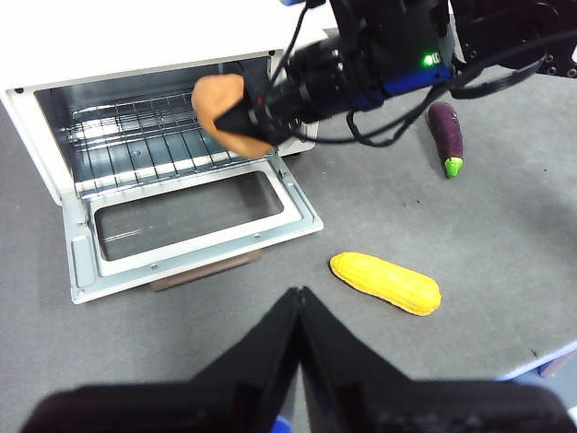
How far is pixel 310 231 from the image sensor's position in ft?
1.706

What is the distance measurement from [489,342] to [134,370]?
1.306ft

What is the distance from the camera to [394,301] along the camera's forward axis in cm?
48.8

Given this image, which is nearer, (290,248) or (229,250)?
(229,250)

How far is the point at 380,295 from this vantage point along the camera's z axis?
0.493 m

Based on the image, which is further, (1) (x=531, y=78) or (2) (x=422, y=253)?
(1) (x=531, y=78)

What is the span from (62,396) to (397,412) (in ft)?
0.144

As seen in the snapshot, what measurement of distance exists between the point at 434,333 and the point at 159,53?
1.429 feet

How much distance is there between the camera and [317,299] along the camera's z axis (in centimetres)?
11.8

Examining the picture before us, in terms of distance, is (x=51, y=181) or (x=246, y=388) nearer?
(x=246, y=388)

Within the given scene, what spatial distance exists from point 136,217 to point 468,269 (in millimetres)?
446

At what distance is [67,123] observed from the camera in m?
0.587

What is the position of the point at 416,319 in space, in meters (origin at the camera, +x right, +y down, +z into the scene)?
(0.153, 0.123, 0.499)

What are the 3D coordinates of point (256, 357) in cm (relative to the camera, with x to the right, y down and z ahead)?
(-0.7, 2.9, 8.7)

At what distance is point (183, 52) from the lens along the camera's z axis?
44.5 centimetres

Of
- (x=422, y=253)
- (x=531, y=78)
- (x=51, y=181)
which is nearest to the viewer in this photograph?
(x=51, y=181)

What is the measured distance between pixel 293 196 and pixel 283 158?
0.408ft

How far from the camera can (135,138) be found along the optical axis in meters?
0.609

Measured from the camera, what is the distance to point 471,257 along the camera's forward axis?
0.561 metres

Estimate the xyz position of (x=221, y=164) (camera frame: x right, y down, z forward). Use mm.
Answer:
(-93, -73, 586)

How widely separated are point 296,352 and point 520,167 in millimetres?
695

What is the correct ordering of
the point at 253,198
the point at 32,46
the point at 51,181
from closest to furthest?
the point at 32,46 < the point at 51,181 < the point at 253,198

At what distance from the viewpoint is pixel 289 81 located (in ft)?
1.246
